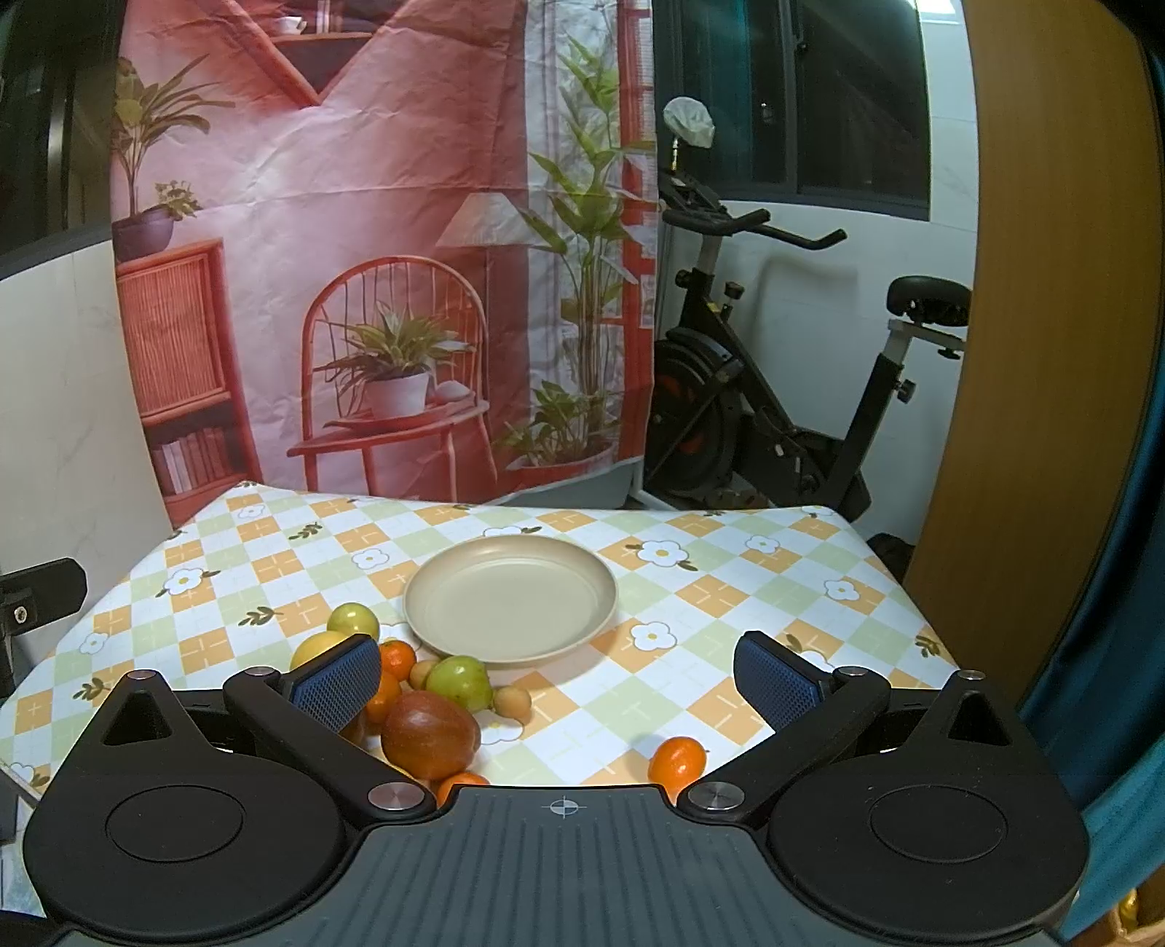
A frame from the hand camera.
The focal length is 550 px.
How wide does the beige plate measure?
194 mm.
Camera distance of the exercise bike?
1426 mm.
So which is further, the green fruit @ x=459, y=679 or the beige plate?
The beige plate.
